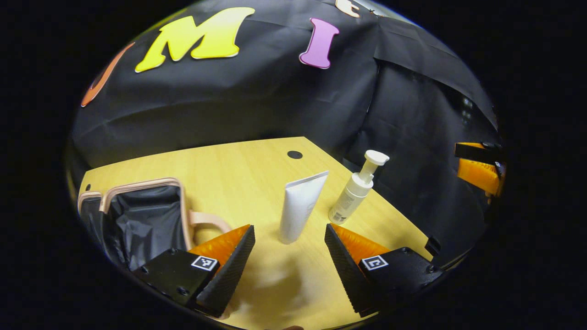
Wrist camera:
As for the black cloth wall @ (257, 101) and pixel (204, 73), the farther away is the black cloth wall @ (257, 101).
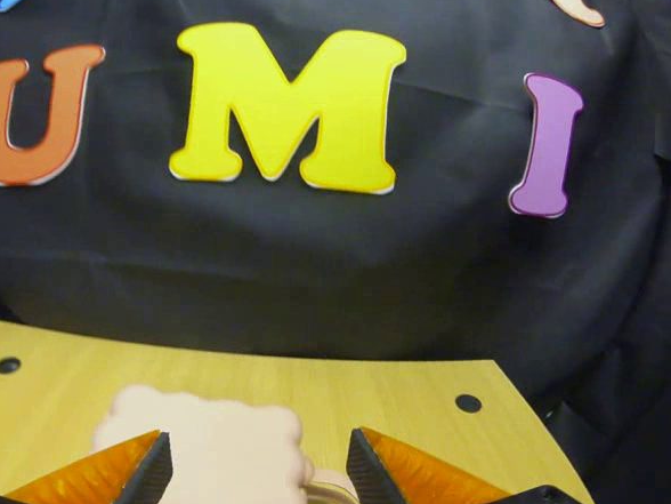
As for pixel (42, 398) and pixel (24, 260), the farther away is pixel (24, 260).
